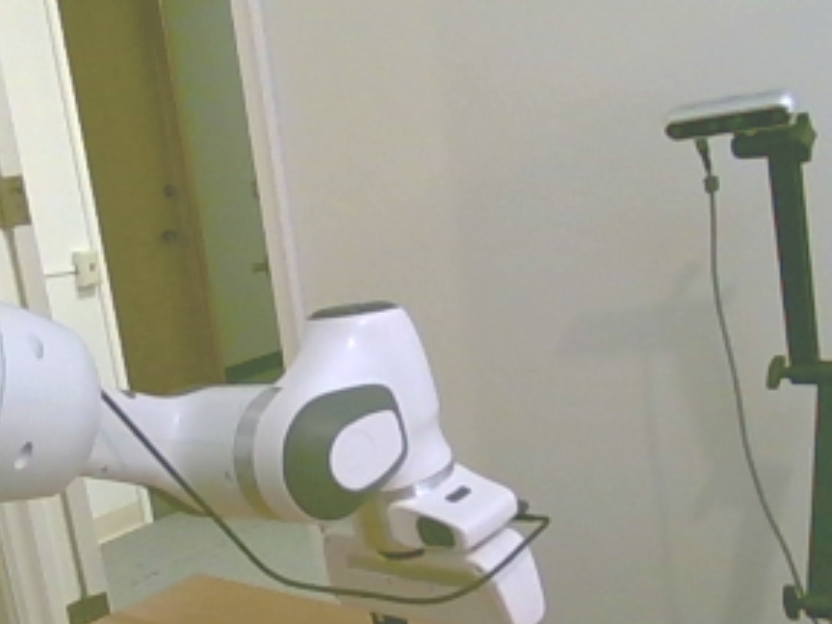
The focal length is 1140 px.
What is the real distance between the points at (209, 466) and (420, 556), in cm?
17.7
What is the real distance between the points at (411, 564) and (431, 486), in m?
0.08
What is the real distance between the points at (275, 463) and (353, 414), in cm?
6.0
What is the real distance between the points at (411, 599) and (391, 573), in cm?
2.5
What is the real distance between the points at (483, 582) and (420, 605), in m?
0.08
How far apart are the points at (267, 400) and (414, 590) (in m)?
0.21
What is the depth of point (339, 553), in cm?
92.4
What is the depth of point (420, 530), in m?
0.81
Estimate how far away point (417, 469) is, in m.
0.82
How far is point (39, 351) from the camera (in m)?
0.57
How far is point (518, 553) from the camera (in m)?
0.81
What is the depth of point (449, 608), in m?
0.85
